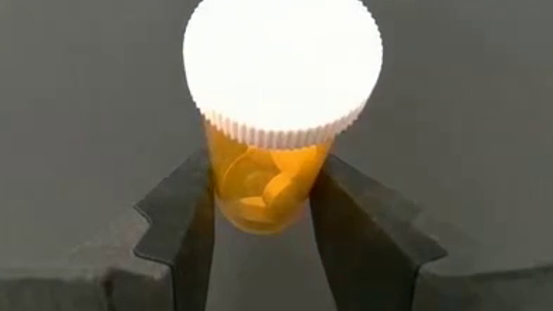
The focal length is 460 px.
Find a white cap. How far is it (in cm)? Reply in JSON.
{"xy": [280, 41], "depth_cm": 6.6}
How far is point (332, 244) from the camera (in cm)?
8.8
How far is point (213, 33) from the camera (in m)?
0.068
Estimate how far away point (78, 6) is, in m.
0.216
